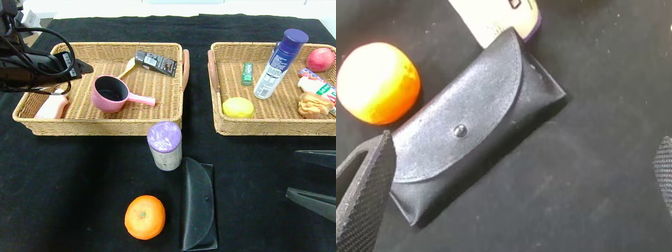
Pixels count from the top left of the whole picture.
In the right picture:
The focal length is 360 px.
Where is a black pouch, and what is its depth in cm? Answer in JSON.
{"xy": [473, 127], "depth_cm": 27.4}
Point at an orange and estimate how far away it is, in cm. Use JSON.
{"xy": [378, 81], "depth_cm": 31.4}
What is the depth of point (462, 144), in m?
0.274
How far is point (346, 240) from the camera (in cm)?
10.1
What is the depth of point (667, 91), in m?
0.253
